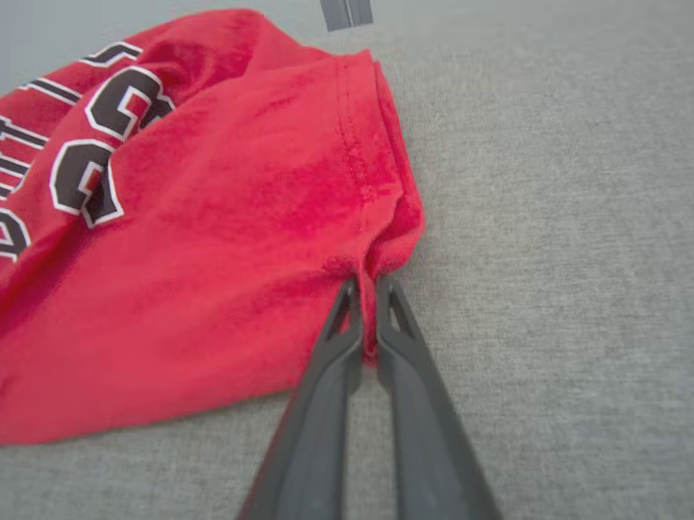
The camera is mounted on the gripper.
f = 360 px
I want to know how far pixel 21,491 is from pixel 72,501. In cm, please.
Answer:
2.7 centimetres.
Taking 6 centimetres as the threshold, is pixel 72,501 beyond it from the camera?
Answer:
Yes.
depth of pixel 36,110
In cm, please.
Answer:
20.0 centimetres.
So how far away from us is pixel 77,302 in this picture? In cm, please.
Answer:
16.1 centimetres.
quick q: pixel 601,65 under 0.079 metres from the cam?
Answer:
No.
